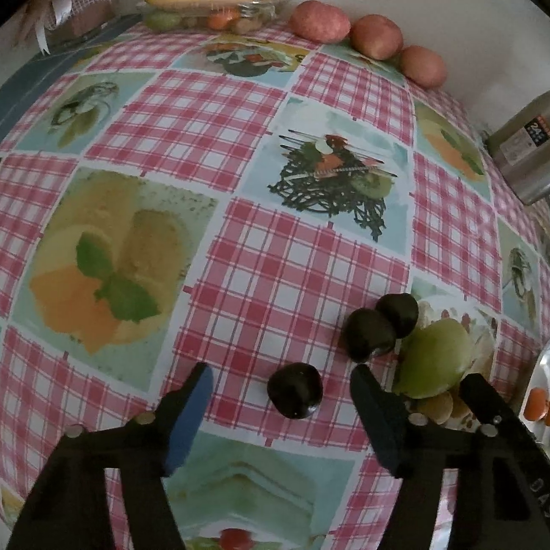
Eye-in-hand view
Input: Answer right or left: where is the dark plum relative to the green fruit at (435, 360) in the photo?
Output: left
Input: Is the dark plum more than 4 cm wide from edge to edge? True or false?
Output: false
